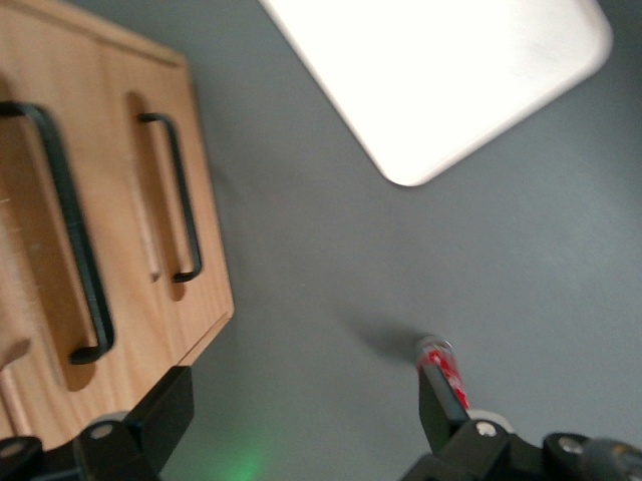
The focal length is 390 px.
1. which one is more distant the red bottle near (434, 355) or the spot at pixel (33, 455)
the red bottle near (434, 355)
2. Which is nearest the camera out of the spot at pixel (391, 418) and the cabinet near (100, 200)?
the cabinet near (100, 200)
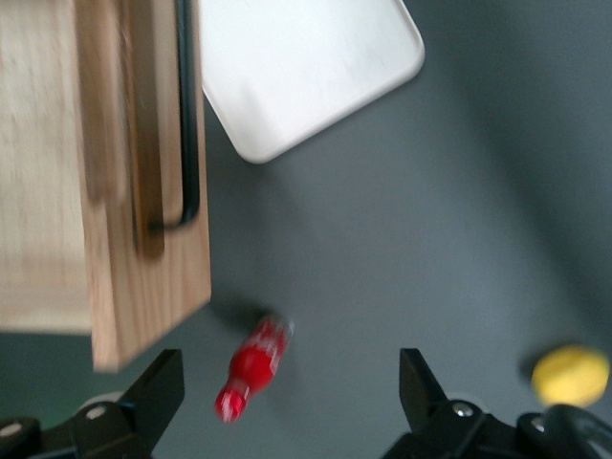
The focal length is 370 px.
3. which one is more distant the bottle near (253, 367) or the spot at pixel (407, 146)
the spot at pixel (407, 146)
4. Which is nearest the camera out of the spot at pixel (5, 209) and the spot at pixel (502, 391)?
the spot at pixel (5, 209)
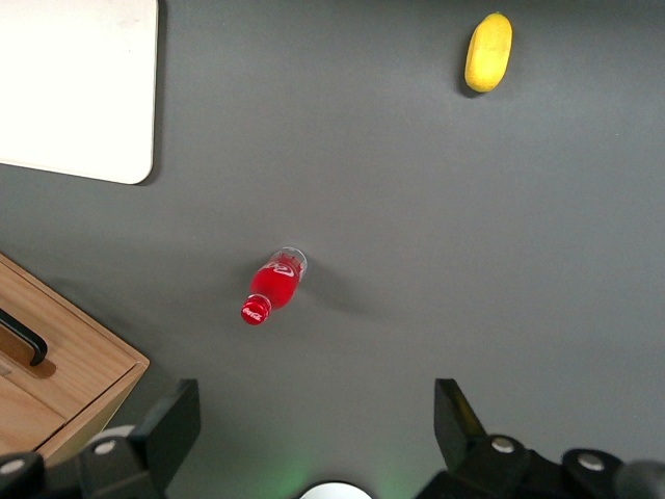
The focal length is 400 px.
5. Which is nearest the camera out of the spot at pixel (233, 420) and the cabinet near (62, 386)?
the cabinet near (62, 386)
